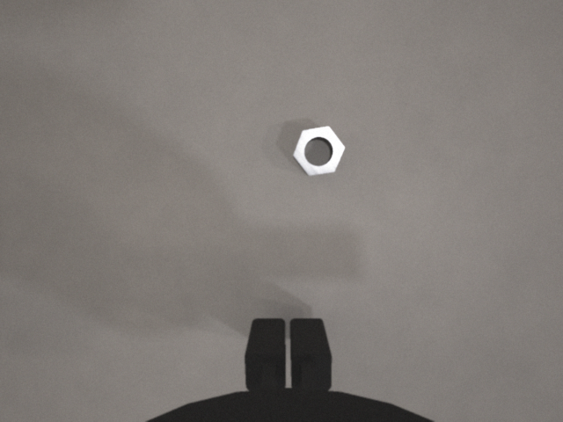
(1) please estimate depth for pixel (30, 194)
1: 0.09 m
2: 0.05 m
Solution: 1
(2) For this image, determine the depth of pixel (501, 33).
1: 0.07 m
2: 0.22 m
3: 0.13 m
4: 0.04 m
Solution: 1
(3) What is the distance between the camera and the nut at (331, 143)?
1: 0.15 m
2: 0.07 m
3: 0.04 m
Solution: 2
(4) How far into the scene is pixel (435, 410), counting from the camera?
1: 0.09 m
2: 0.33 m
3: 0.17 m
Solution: 1
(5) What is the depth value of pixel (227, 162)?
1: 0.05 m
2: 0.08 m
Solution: 2
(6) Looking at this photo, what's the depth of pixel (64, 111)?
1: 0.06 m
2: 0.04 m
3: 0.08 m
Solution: 3
